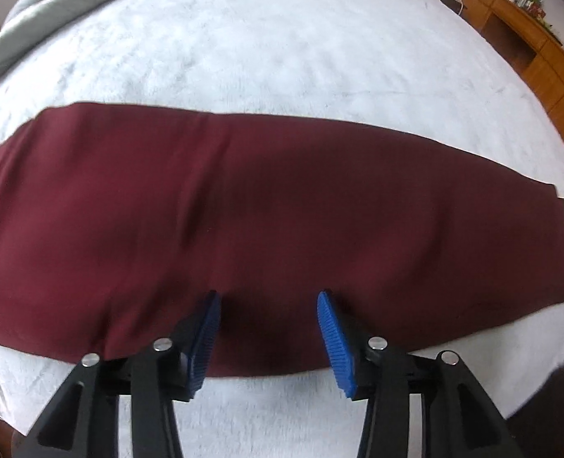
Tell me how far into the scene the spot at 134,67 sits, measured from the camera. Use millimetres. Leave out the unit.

204

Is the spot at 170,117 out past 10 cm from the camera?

Yep.

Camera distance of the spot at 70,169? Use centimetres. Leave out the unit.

13.5

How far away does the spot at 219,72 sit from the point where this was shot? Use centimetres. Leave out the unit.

20.0

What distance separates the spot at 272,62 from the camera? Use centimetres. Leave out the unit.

20.8

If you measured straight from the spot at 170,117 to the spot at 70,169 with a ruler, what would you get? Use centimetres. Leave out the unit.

8.7

